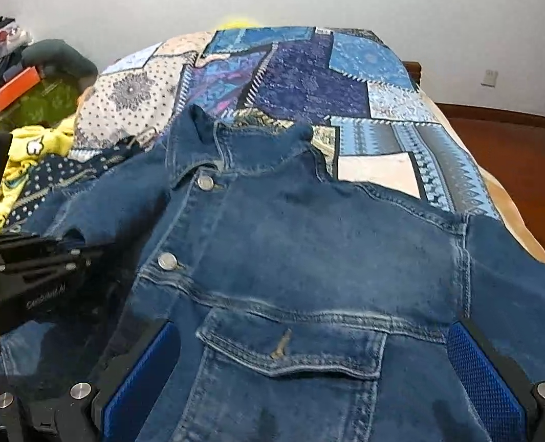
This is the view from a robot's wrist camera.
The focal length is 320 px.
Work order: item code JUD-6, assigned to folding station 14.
1. What's the distance from my viewpoint to the spot seen at (291, 388)? Reply in plain English.
About 18.4 centimetres from the camera.
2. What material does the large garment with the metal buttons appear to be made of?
Blue denim
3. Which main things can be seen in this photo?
Jacket, bed, patchwork cover, yellow cloth, wall outlet, gripper jaws
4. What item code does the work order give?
The work order gives the item code JUD-6.
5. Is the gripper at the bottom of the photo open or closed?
Open
